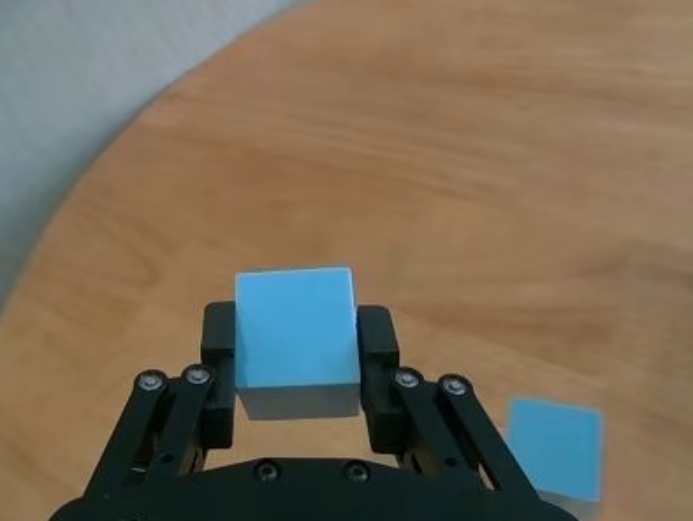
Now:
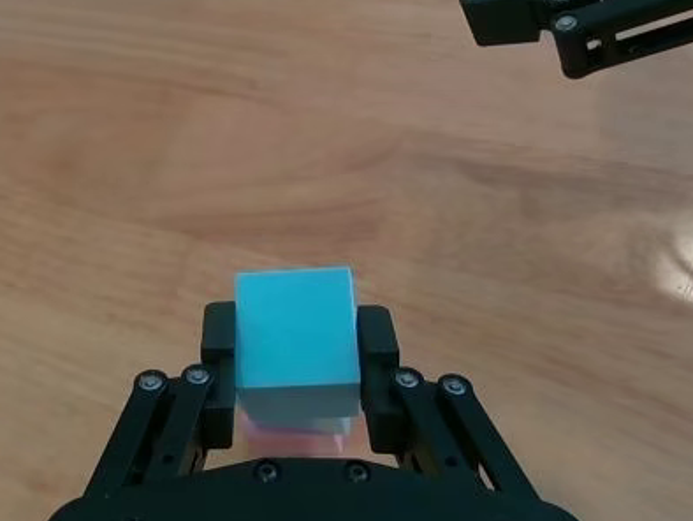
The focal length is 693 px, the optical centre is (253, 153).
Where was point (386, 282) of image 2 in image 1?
[618, 385]
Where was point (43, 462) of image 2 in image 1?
hidden
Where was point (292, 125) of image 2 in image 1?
[525, 230]
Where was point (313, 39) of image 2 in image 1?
[543, 150]
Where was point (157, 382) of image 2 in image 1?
on the gripper
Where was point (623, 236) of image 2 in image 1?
out of view
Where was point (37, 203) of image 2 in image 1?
hidden
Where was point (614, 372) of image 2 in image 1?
out of view
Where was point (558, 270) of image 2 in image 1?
out of view
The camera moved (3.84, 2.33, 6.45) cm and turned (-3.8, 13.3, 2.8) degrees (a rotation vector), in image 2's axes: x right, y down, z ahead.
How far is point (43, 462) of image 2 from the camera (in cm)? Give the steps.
Same point in image 1: hidden, so can't triangulate
Estimated depth: about 25.3 cm
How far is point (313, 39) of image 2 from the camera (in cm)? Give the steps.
Same point in image 1: (543, 150)
Lens distortion: small
Without the rotation = (543, 150) rotated by (3.8, -13.3, -2.8) degrees = (367, 96)
Parallax in y = 96 - 39 = 57 px
Pixels from centre = 96 - 153 = -57 px
Depth = (focal length * move down - pixels from centre * move ahead) / parallax = (693 * 2.33 - (-57) * 6.45) / 57 = (1614.69 - (-367.65)) / 57 = 1982.34 / 57 = 34.8 cm
